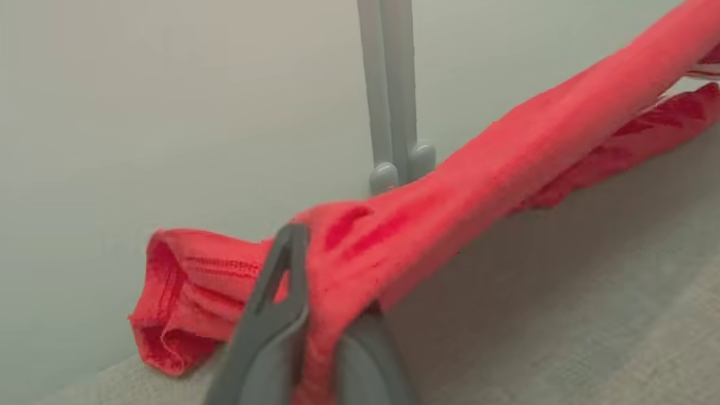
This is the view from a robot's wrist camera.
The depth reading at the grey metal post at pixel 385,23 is 558mm.
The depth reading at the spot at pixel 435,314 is 233mm.
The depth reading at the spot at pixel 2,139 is 384mm.
